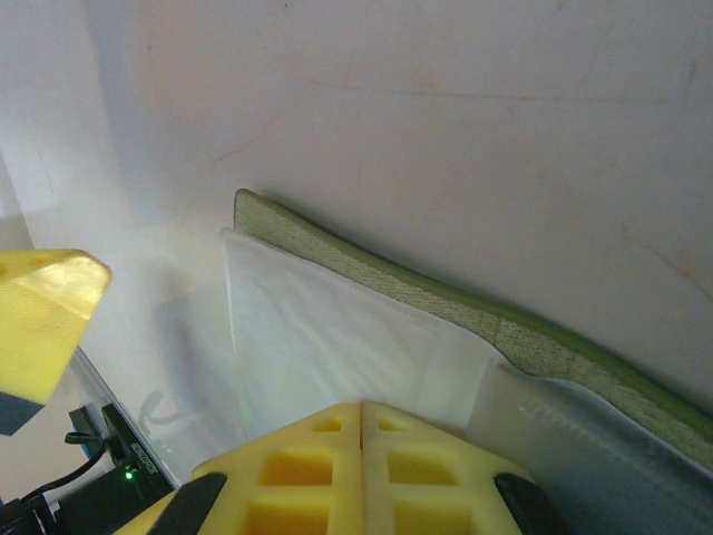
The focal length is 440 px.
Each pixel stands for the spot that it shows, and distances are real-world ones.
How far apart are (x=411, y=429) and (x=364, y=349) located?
0.023 m

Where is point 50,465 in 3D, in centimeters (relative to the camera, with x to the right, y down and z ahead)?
(-43.1, 28.1, 61.5)

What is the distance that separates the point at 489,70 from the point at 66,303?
0.151 m

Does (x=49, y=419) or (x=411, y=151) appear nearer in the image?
(x=411, y=151)

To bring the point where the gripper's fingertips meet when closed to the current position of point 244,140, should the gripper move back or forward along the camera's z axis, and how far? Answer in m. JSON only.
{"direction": "forward", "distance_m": 0.019}

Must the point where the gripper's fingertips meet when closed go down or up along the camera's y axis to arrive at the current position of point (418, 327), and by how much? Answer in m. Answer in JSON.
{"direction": "up", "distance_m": 0.022}

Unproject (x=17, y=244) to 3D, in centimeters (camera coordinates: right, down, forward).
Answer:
(-39.9, -2.7, 51.3)

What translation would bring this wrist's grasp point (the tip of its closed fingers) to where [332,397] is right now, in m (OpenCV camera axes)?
(-0.007, 0.000, 0.020)

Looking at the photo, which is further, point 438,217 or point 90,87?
point 90,87

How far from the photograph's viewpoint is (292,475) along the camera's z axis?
74 millimetres

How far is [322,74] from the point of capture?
86 millimetres

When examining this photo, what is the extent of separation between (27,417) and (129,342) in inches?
5.19

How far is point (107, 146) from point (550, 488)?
21.1cm

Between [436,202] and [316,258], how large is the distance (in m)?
0.034

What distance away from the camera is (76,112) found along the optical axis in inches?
8.48

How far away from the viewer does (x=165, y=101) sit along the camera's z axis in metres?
0.139

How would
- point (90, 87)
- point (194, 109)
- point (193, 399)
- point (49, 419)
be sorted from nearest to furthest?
point (194, 109) < point (90, 87) < point (193, 399) < point (49, 419)

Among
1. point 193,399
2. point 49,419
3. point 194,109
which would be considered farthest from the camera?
point 49,419

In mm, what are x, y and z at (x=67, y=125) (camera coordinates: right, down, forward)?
(-156, -77, 235)

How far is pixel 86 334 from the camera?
0.430 metres

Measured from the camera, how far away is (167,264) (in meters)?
0.185

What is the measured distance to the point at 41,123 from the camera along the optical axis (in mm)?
279

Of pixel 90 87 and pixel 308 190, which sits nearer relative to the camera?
pixel 308 190

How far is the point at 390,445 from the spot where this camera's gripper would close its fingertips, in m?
0.022

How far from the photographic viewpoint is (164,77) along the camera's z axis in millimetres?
135

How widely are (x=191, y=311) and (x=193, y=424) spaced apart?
0.089 meters

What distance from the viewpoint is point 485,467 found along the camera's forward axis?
0.066 meters
